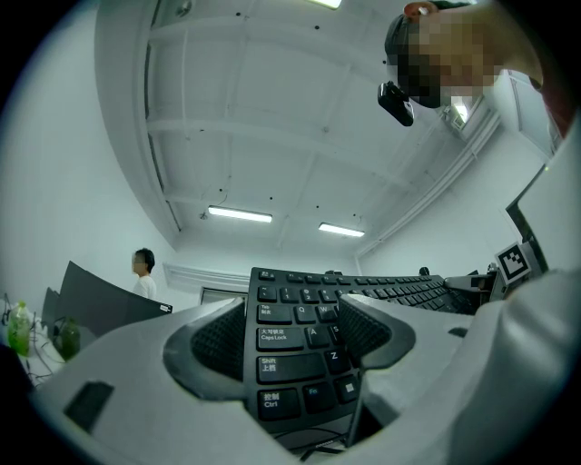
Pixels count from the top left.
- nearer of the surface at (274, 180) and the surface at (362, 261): The surface at (274, 180).
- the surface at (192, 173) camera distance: 2.27 m.
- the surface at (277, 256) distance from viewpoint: 3.68 m.
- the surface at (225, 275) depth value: 2.89 m.
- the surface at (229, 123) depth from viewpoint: 1.58 m.
